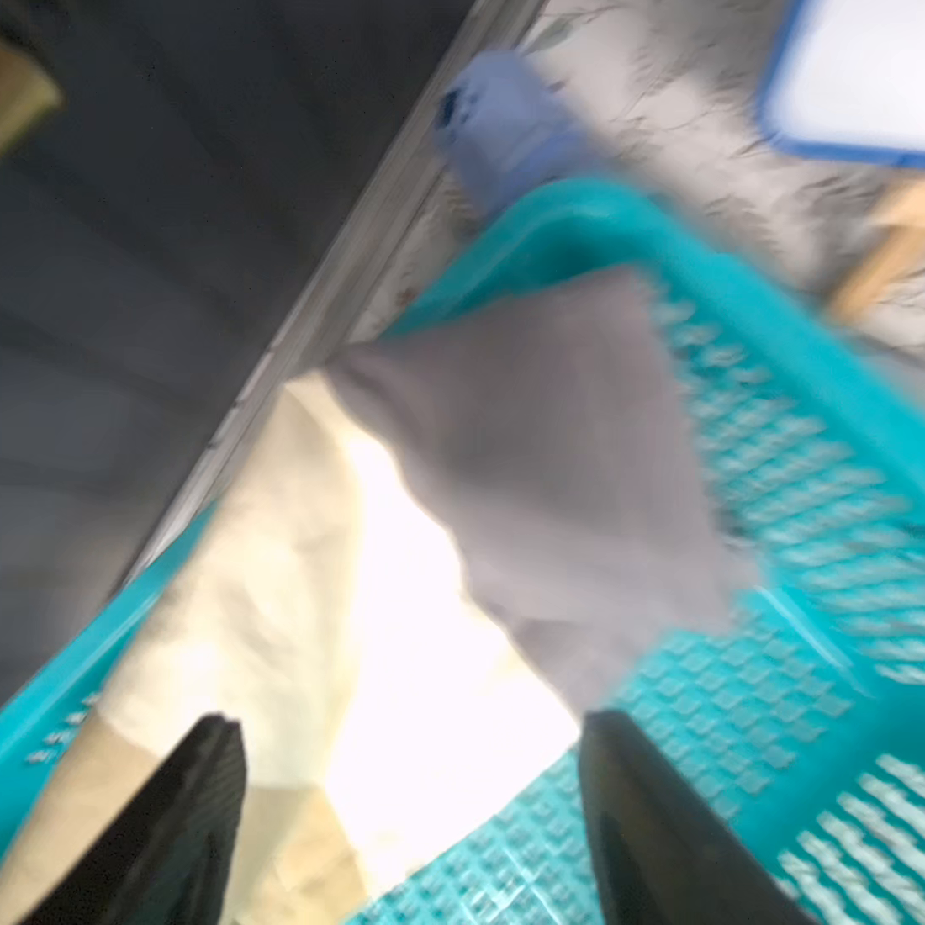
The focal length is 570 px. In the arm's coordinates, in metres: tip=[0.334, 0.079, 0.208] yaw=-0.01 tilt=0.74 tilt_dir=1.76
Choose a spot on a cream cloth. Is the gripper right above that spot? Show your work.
Cream cloth: pixel (264, 527)
Where the gripper would land: (457, 662)
Error right in the image ≈ -0.051 m
Error up in the image ≈ 0.038 m
Image right, in the arm's axes = (cos(yaw), sin(yaw)) = (cos(-0.01), sin(-0.01)) = (1.000, -0.010)
Image up, in the arm's axes = (-sin(yaw), cos(yaw)) = (0.010, 1.000)
Move = error right · image right + error up · image up = -0.051 · (1.000, -0.010) + 0.038 · (0.010, 1.000) = (-0.051, 0.039) m
New position = tip + move = (0.334, 0.079) + (-0.051, 0.039) = (0.283, 0.118) m
Length of the move = √((-0.051)² + 0.039²) = 0.064 m
Lined up (within 0.02 m)? 0.064 ≥ 0.02, so no
